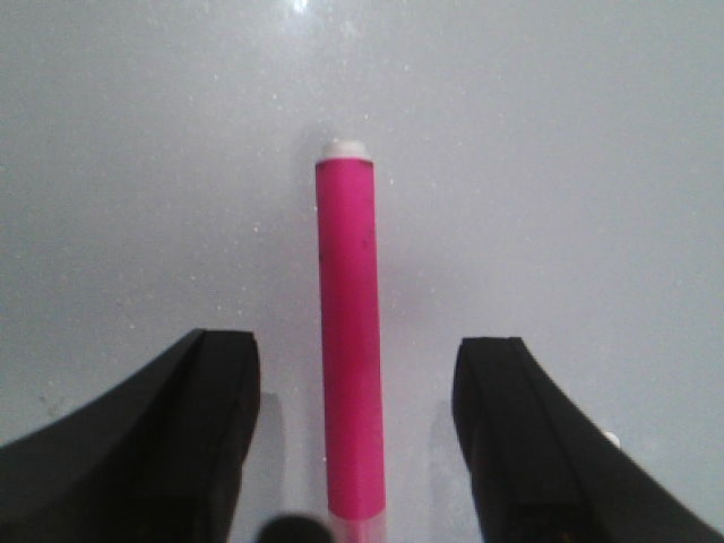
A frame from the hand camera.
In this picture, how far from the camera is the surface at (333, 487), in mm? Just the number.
139
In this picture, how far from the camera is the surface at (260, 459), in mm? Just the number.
147
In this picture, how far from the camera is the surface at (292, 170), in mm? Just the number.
151
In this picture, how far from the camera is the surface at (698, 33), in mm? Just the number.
160
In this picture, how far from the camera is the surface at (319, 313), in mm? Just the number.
149
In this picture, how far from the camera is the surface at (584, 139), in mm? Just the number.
157
